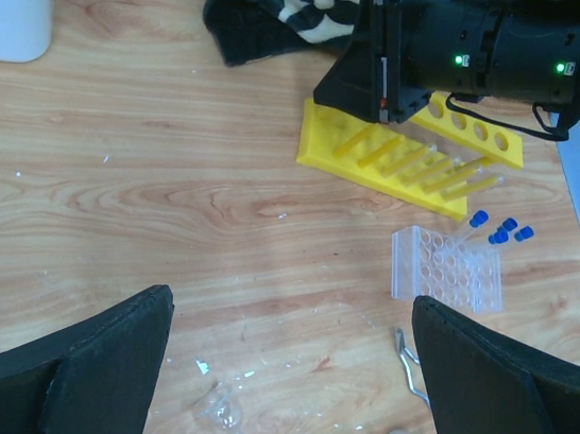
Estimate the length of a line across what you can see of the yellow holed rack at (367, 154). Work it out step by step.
Actual size ≈ 20.4 cm
Edges: (305, 106), (483, 169)
Size in the image = √((483 - 305)² + (169 - 106)²) = 189 px
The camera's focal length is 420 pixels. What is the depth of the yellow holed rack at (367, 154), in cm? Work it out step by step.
Depth = focal length · actual size / size in the image = 420 · 20.4 / 189 = 45.3 cm
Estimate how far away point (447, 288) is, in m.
0.459
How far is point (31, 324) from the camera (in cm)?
29.6
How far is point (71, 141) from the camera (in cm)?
33.5
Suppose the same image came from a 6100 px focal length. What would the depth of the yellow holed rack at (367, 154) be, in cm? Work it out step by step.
Depth = focal length · actual size / size in the image = 6100 · 20.4 / 189 = 658.4 cm
